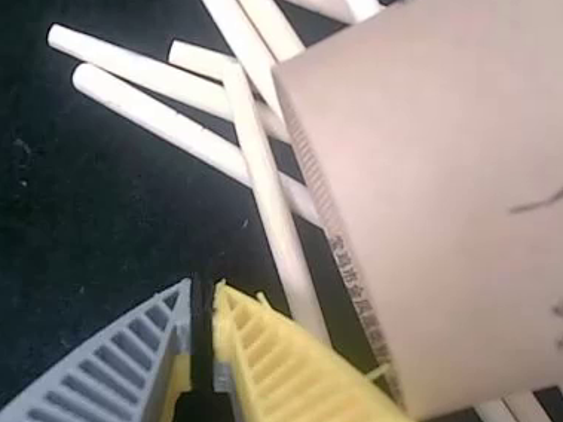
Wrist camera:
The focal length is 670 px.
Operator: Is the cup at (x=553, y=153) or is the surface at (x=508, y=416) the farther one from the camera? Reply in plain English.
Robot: Between the surface at (x=508, y=416) and the cup at (x=553, y=153), the one that lies farther from the camera is the surface at (x=508, y=416).
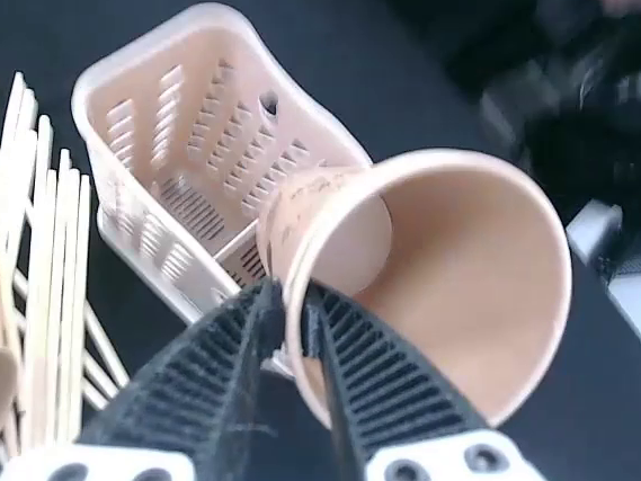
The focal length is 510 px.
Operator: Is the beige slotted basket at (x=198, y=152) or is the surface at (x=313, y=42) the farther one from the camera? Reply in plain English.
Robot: Between the surface at (x=313, y=42) and the beige slotted basket at (x=198, y=152), the one that lies farther from the camera is the surface at (x=313, y=42).
